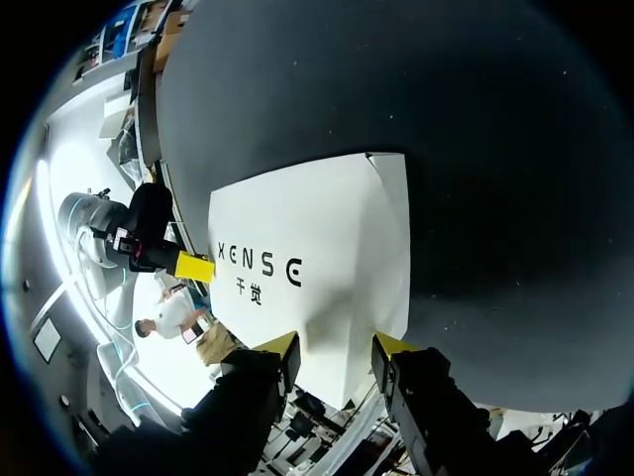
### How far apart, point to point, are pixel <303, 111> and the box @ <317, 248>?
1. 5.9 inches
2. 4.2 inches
2

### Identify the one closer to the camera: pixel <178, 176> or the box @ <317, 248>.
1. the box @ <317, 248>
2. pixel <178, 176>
1

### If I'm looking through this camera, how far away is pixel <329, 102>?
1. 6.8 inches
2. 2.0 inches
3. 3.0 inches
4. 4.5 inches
4

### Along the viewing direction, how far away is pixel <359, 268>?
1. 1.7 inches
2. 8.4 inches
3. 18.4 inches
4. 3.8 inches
4

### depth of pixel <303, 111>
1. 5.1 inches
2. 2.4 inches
1

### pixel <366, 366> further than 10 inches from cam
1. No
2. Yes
1

